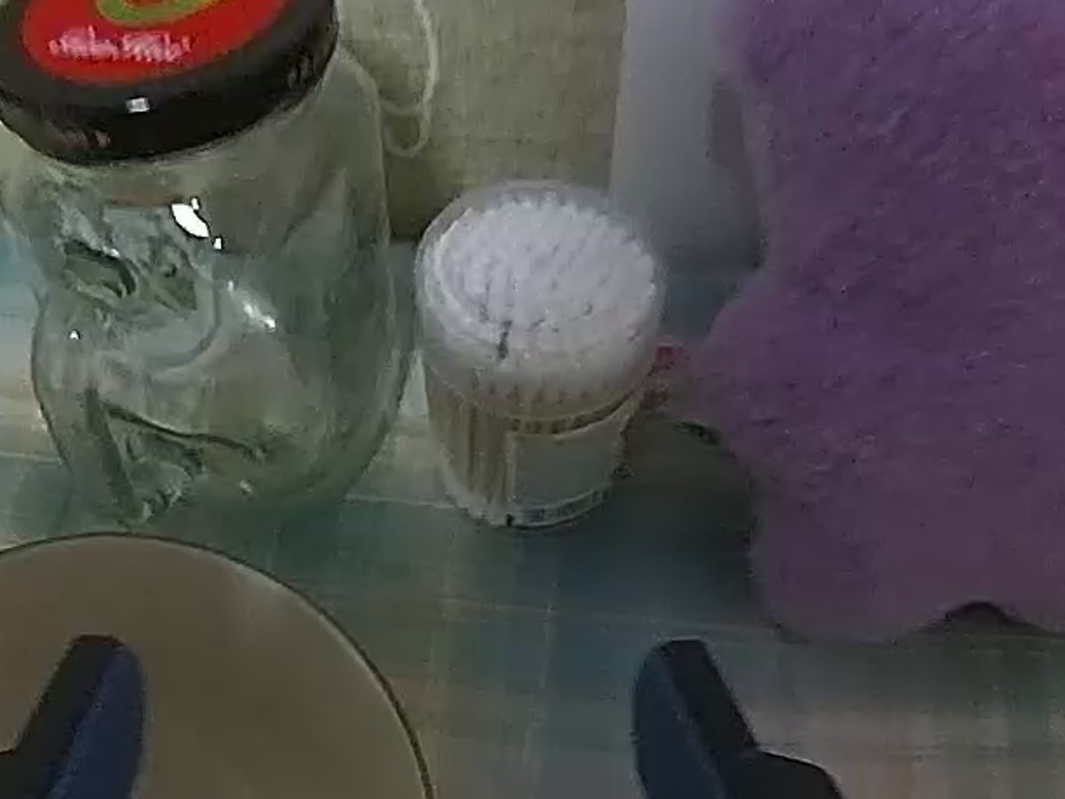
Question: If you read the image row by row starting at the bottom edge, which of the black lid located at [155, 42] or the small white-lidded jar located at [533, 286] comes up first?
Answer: the small white-lidded jar

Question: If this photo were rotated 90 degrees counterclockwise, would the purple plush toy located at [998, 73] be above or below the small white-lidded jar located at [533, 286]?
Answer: above

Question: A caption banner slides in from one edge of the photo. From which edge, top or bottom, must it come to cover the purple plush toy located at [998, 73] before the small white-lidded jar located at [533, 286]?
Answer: top

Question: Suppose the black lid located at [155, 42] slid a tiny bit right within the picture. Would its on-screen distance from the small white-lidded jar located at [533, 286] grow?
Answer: no

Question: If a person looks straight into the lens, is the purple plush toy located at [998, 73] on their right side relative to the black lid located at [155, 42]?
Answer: no

